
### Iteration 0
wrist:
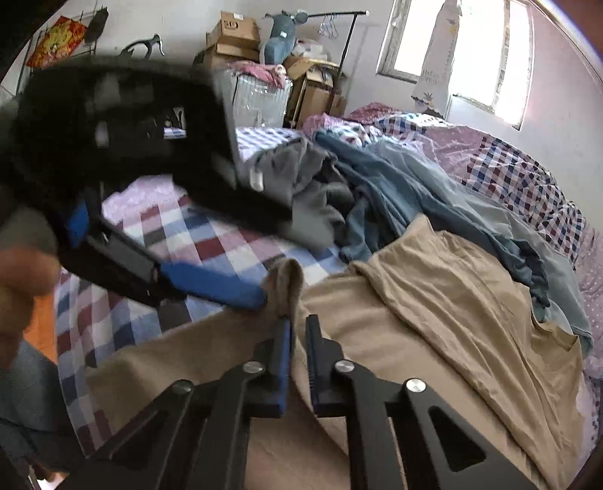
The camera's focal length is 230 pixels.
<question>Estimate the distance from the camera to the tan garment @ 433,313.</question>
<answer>roughly 7.5 inches</answer>
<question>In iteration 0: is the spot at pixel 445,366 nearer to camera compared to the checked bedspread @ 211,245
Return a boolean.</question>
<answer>true</answer>
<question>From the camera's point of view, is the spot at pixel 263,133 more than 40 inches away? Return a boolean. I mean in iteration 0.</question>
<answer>false</answer>

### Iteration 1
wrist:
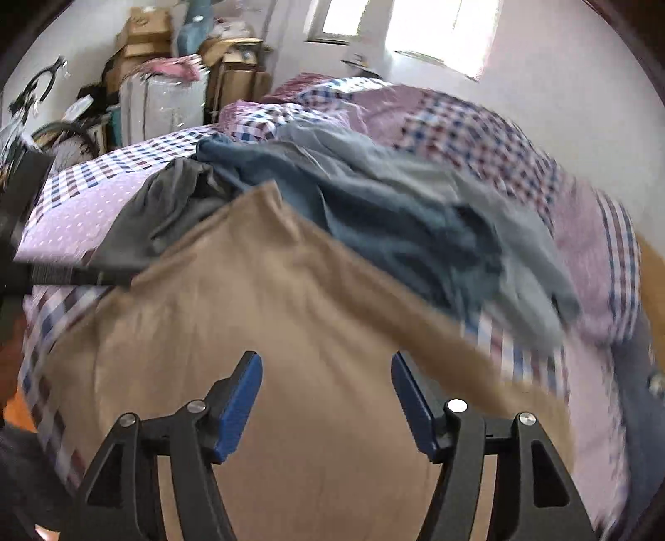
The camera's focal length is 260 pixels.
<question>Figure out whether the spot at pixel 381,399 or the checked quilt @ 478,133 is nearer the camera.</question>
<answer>the spot at pixel 381,399</answer>
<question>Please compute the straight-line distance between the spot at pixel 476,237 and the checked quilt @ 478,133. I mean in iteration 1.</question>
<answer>roughly 18.9 inches</answer>
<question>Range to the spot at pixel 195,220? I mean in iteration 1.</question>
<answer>roughly 10.6 inches</answer>
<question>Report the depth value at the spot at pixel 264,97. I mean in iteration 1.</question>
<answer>roughly 36.0 inches</answer>
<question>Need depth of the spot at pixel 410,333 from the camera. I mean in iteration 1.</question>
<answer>roughly 9.0 inches</answer>
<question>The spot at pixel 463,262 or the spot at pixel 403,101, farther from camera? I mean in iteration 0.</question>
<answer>the spot at pixel 403,101</answer>
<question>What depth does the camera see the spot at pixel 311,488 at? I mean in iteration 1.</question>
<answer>roughly 5.1 inches</answer>
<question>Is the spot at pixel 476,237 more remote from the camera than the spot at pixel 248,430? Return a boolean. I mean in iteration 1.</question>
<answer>true</answer>
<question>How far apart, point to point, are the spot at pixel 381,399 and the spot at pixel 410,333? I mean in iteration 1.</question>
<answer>roughly 2.8 inches</answer>
